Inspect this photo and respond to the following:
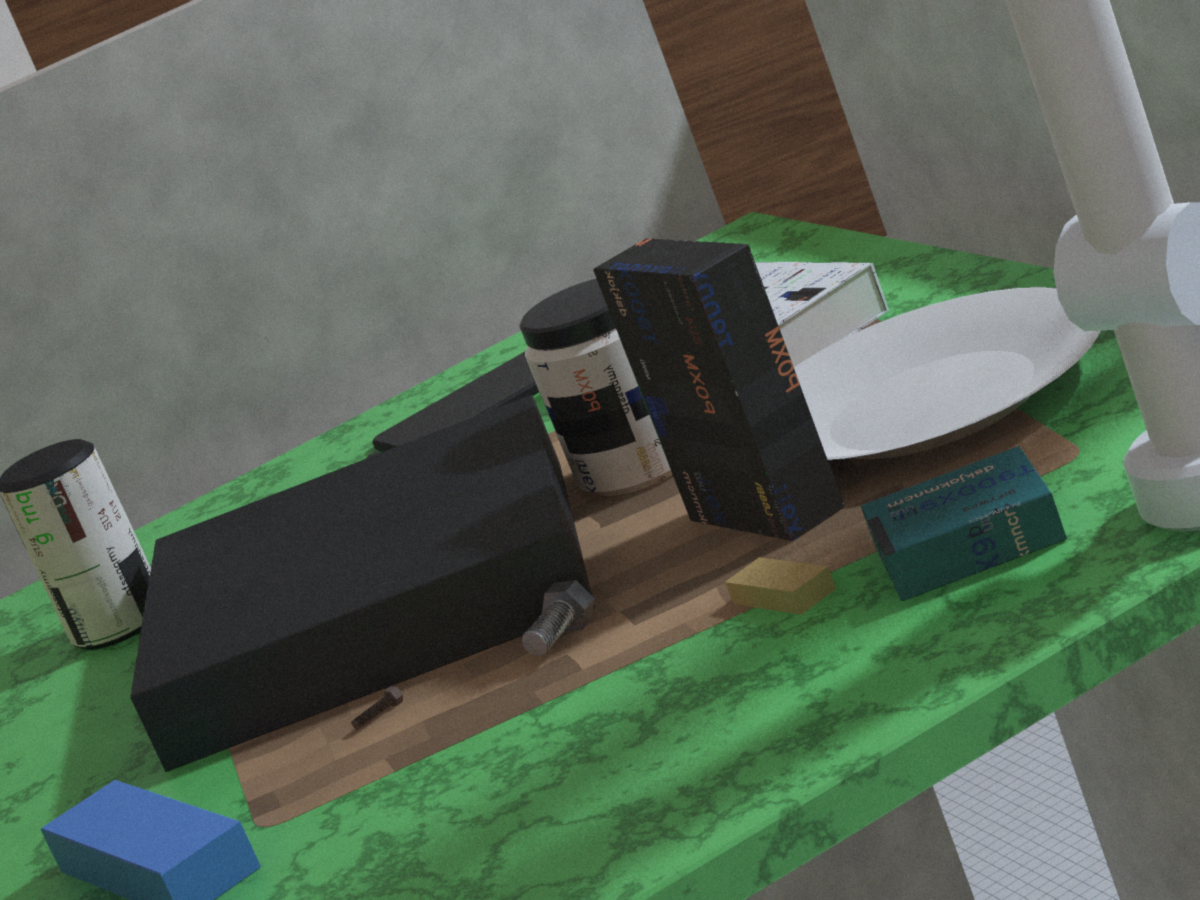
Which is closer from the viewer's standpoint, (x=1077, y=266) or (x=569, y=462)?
(x=1077, y=266)

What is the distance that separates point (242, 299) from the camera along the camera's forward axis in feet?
6.977

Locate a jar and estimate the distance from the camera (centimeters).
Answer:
(592, 393), 171.7 centimeters

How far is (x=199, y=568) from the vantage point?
68.74 inches

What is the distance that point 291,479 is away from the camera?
2010 millimetres

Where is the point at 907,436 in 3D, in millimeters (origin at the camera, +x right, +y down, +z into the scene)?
(177, -8, 1655)

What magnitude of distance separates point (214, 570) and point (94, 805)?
0.239 m

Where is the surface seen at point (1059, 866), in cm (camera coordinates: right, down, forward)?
(46.5, 42.1, 291.3)

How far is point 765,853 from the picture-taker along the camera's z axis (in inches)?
51.38

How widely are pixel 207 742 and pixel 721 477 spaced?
323 mm

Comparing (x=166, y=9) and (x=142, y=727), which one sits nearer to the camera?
(x=142, y=727)

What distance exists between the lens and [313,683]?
1599mm

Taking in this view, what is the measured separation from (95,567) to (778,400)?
1.608 ft

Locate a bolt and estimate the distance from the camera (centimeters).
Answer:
(559,616), 156.4 centimeters

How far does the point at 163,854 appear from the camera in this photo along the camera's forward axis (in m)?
1.437

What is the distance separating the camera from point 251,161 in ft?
6.930

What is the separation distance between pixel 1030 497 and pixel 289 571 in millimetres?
463

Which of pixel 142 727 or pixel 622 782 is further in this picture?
pixel 142 727

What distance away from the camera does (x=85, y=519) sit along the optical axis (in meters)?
1.803
